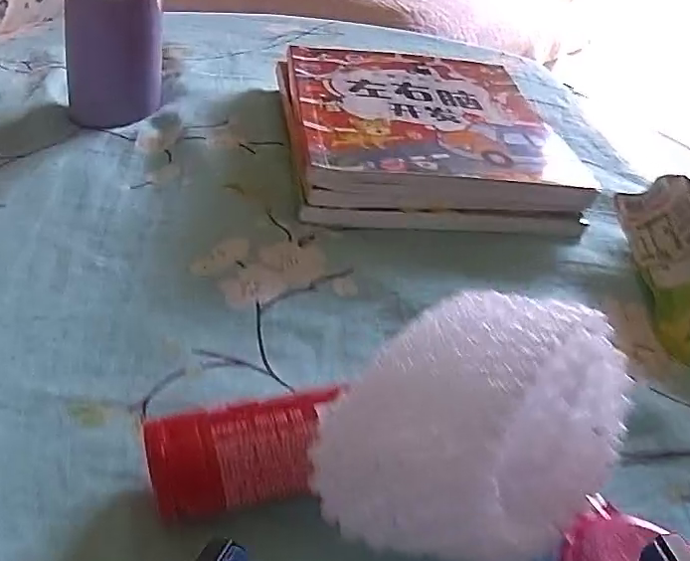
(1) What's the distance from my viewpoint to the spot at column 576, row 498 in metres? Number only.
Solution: 0.132
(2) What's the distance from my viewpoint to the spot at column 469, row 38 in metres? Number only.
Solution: 1.222
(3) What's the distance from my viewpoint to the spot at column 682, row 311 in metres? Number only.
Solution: 0.263
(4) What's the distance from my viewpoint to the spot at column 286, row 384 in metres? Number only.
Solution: 0.212
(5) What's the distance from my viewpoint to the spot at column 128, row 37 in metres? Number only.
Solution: 0.325
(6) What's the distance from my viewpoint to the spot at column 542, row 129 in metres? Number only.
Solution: 0.357
